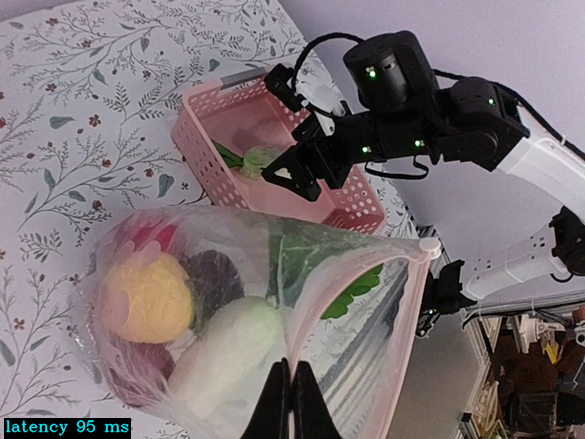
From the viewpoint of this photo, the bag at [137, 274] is 20.4 cm away.
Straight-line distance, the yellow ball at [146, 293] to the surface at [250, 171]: 25.7 cm.
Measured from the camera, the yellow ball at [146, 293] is 19.8 cm away.
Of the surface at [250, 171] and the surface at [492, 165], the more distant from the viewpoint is the surface at [250, 171].
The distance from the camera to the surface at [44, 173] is 27.6 cm.
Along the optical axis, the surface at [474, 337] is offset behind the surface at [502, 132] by 54.4 cm.
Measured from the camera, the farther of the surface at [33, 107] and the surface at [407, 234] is the surface at [407, 234].
